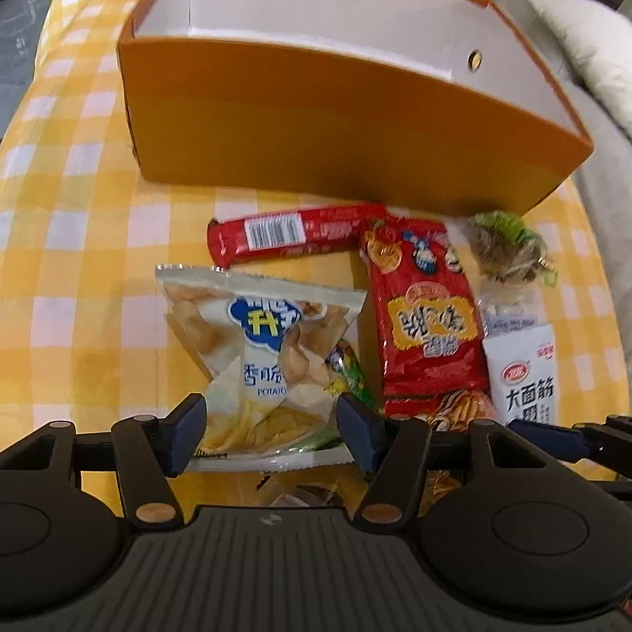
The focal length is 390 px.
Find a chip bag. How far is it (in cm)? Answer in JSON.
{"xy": [264, 336], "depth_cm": 15.2}
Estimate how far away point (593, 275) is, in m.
0.28
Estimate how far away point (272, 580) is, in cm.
4.6
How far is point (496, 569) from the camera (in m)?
0.04
